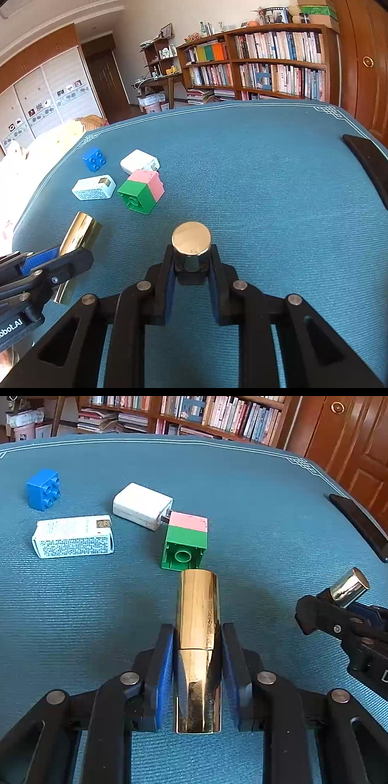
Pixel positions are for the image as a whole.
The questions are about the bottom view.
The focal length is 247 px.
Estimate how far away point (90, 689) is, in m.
0.124
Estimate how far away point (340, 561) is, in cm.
26.2
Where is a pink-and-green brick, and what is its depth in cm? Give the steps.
Location: (186, 543)
Opposite edges: (165, 539), (207, 547)
Size in the image = sqrt((207 - 165)^2 + (547 - 539)^2) = 43 px
Physical size: about 3.2 cm
Depth = focal length * physical size / size in the image = 247 * 3.2 / 43 = 18.4 cm
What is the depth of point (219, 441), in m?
0.472
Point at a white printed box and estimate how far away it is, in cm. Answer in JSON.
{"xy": [74, 541], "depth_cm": 17.5}
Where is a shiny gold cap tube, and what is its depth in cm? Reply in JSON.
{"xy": [199, 621], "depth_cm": 11.1}
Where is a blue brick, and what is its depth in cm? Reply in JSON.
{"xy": [43, 495], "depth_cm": 20.3}
